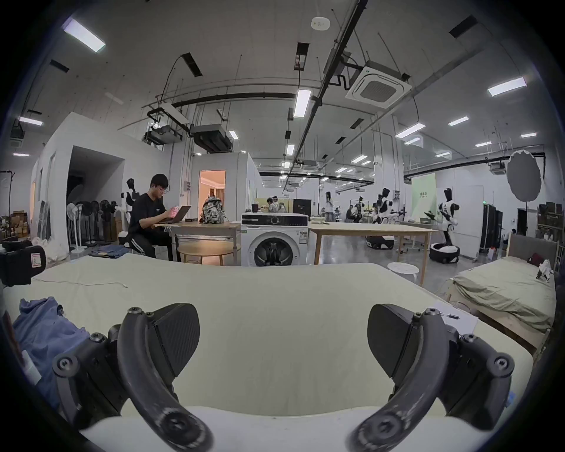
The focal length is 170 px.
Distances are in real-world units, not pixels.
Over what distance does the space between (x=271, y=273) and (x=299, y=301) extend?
30.5 centimetres

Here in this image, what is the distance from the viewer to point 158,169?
4.799 metres

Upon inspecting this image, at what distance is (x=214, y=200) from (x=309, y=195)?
7.316 meters

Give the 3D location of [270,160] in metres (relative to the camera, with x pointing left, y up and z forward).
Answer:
(0.671, 3.618, 8.784)

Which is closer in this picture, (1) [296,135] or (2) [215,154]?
(2) [215,154]

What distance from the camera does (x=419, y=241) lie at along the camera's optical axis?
3.856m

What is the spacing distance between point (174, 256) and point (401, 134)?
20.493ft

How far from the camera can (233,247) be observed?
1714 millimetres

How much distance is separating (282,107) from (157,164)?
5.443 metres

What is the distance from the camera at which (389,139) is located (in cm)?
543.3

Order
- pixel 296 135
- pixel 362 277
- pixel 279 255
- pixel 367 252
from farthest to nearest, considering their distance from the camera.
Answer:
pixel 296 135 → pixel 367 252 → pixel 279 255 → pixel 362 277

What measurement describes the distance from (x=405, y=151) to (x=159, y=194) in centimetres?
1042.6

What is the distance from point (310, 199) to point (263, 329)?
8407 millimetres

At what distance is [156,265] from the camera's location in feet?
2.543

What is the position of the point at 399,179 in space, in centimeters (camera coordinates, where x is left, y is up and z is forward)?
(-474.5, 187.6, 553.3)

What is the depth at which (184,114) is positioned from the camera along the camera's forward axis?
15.633ft

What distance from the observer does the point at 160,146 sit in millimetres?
5005

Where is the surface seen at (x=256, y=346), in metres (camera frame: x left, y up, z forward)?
(0.066, -0.300, 0.345)

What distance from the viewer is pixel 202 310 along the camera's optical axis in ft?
1.532

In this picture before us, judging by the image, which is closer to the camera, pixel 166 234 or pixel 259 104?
pixel 166 234

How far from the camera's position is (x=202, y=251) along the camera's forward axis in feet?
5.319

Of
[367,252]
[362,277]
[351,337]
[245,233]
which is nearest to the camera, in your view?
[351,337]

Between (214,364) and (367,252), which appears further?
(367,252)
